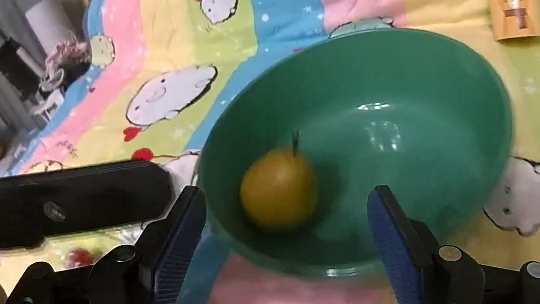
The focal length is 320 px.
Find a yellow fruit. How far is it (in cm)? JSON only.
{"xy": [277, 192], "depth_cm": 20.6}
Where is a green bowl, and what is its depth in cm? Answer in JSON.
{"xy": [406, 110], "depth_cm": 26.8}
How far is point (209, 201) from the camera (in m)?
0.186
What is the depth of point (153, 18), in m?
0.561
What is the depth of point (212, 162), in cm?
21.9
